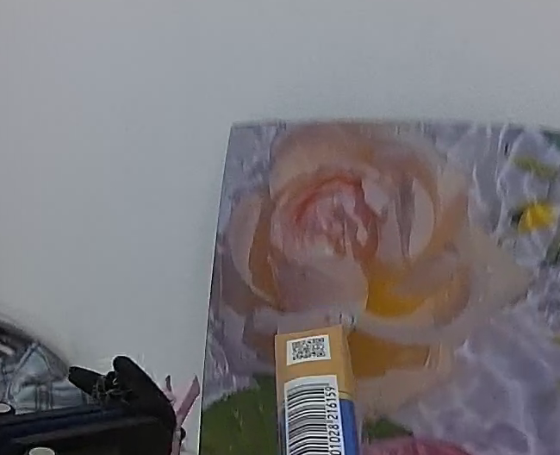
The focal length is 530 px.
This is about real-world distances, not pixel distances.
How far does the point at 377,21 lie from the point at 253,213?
15.1 centimetres

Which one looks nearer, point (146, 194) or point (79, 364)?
point (146, 194)

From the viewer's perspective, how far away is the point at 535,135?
257 mm

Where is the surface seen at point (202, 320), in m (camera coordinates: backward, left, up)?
(-0.430, 0.065, -0.076)

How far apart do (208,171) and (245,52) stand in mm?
95

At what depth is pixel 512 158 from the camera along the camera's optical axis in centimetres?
26.3

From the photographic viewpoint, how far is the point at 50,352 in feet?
1.726

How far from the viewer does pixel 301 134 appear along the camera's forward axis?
13.47 inches

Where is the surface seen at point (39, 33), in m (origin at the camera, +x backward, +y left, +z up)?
(-0.506, 0.256, 0.223)

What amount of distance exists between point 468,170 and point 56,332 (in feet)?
1.564

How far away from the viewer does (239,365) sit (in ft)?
1.158

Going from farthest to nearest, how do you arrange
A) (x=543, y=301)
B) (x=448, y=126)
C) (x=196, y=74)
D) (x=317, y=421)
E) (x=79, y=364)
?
(x=79, y=364) > (x=196, y=74) > (x=448, y=126) > (x=543, y=301) > (x=317, y=421)

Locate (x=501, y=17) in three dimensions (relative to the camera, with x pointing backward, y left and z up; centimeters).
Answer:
(-27.6, -12.5, 13.0)

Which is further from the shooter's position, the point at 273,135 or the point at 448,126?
the point at 273,135

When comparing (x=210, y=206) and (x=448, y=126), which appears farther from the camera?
(x=210, y=206)

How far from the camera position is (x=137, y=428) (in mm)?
152

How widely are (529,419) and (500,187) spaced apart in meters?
0.124

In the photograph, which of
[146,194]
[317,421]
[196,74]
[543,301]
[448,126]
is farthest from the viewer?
[146,194]

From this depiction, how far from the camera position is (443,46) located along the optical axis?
0.976 feet

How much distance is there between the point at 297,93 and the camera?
35.5cm

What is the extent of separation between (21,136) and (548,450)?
578 millimetres

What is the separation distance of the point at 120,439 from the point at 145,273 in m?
0.322

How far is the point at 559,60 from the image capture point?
26.1cm
